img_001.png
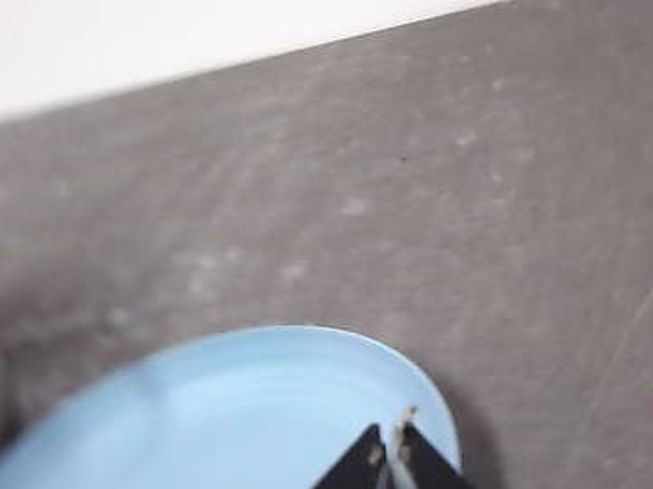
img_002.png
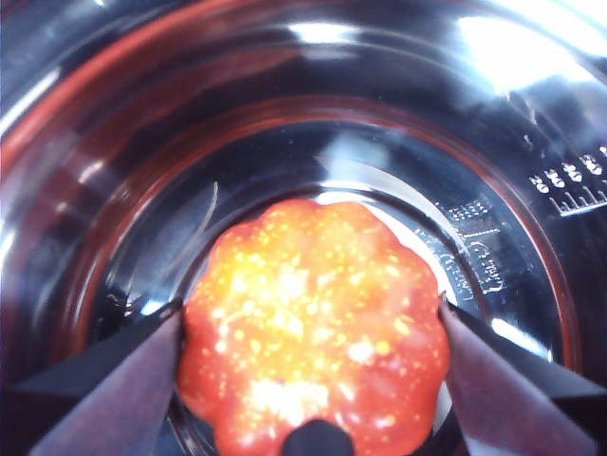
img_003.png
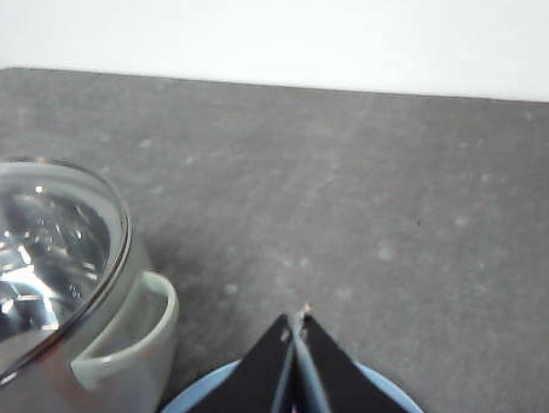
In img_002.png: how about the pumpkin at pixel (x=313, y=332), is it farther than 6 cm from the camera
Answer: yes
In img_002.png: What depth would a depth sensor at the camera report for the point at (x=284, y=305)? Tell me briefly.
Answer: Depth: 10 cm.
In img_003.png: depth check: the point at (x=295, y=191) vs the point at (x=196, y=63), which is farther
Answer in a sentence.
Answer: The point at (x=196, y=63) sits farther back.
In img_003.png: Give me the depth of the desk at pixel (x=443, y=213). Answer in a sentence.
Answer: That's 54 cm.
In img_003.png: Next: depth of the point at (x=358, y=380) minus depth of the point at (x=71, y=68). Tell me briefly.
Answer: -87 cm, approximately.
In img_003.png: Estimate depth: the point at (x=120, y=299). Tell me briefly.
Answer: Looks like 32 cm.
